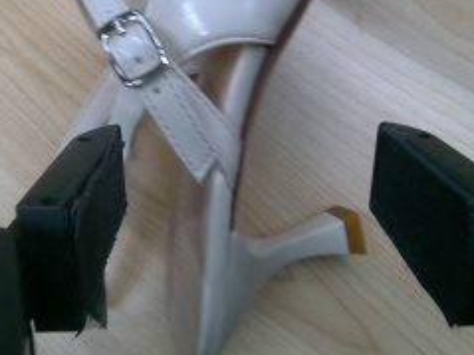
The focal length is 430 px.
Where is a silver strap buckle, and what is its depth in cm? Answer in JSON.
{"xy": [116, 28], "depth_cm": 10.0}
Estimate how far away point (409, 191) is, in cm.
8.3
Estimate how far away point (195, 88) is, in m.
0.11
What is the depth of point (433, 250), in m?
0.08
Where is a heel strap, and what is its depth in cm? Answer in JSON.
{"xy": [153, 88], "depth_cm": 10.1}
